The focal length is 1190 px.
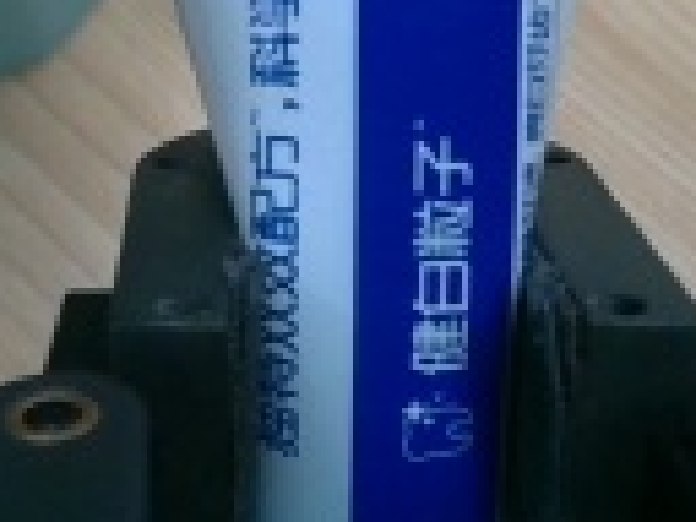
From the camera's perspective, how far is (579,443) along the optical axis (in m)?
0.076

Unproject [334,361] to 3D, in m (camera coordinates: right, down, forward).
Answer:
(-0.001, 0.006, 0.078)

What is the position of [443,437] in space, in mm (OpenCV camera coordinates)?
(6, 11, 80)

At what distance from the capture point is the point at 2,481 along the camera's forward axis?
0.206ft

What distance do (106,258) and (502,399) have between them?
164 millimetres

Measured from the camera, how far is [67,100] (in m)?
0.246

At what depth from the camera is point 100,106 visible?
246 millimetres

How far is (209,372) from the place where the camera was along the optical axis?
7.2 centimetres

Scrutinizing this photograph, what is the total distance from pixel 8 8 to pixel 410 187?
0.172m

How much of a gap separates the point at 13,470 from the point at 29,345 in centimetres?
17.1

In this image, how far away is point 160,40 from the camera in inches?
9.91

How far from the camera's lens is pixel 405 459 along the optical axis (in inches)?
3.12

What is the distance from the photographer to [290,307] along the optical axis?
7.8 centimetres

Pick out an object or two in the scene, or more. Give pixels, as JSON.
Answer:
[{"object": "blue-and-white plastic toothpaste tube", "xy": [377, 51]}]

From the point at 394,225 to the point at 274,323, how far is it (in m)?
0.010
